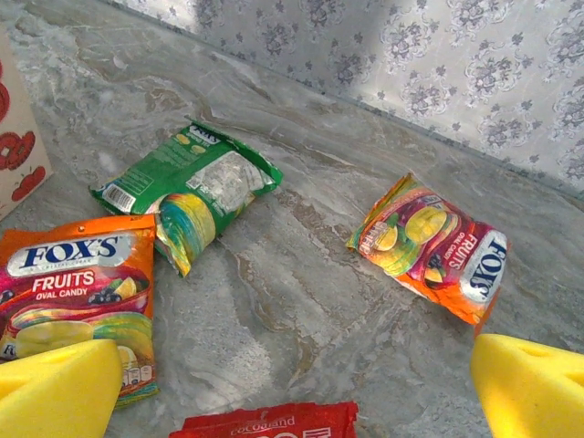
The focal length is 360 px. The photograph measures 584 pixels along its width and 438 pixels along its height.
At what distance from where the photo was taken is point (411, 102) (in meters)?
0.506

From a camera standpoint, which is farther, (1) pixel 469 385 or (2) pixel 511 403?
(1) pixel 469 385

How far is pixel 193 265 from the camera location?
1.114 ft

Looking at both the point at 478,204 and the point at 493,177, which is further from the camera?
the point at 493,177

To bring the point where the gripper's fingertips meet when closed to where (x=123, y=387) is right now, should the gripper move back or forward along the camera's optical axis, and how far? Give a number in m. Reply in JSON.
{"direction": "forward", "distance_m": 0.161}

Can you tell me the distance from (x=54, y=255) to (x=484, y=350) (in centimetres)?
32.1

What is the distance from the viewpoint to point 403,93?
50.1 cm

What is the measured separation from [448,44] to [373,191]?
203mm

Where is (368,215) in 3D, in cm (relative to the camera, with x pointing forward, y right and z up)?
(39.0, 8.2, 0.4)

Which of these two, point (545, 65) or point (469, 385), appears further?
point (545, 65)

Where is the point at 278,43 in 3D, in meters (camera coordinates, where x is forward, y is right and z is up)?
(0.520, -0.021, 0.258)

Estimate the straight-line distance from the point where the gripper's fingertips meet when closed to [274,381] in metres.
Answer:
0.226

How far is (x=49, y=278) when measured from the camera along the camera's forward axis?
0.280 meters

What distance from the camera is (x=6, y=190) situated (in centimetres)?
31.9

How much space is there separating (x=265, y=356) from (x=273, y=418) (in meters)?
0.068

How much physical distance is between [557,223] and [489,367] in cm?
47.0

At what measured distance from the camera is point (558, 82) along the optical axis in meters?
0.418

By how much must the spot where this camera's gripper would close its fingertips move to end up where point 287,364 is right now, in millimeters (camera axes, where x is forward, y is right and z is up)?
(211, -6, -89)

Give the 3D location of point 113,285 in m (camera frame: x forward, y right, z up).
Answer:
(0.288, -0.146, -0.053)

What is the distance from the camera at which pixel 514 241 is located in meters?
0.424

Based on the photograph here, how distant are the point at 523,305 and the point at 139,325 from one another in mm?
379

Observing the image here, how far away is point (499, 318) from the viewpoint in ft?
1.190

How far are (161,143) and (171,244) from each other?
0.505ft

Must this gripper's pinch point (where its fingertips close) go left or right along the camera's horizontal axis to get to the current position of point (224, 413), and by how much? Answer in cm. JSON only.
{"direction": "left", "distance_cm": 5.3}

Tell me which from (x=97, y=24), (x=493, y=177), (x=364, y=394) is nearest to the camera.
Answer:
(x=364, y=394)

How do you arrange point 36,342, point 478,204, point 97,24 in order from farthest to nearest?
point 97,24
point 478,204
point 36,342

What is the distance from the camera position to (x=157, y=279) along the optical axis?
327 mm
